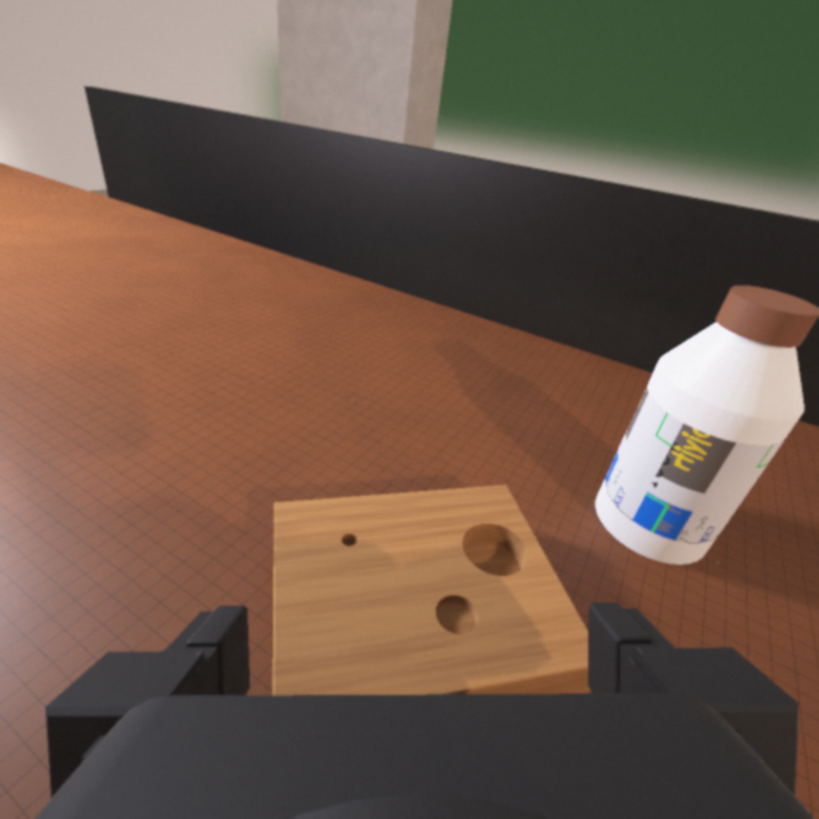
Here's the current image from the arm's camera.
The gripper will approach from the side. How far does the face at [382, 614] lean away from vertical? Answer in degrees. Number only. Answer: 90
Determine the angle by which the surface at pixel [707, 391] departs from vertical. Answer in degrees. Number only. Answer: 32
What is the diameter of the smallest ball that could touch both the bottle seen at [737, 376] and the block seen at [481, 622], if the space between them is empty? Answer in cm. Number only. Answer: 6
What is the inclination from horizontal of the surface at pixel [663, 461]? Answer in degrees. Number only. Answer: 90
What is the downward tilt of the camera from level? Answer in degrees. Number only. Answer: 33
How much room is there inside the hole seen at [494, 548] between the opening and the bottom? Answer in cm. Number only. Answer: 1
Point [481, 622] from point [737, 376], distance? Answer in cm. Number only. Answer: 13
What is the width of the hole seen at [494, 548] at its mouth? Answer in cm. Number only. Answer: 3
